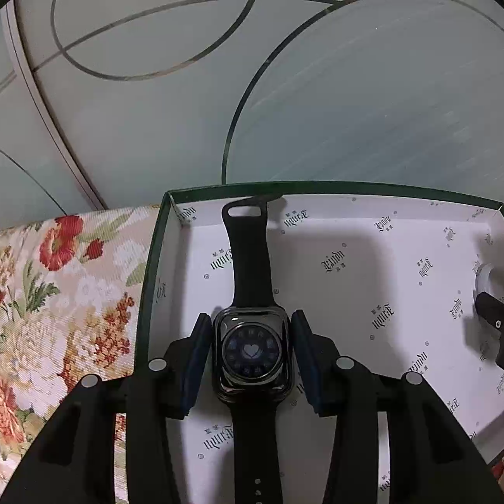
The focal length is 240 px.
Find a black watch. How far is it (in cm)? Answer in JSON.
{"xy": [251, 349], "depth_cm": 10.0}
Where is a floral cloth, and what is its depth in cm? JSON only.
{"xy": [53, 314], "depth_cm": 13.5}
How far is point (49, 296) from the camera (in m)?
0.143
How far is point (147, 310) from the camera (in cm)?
10.5
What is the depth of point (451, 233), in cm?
15.9
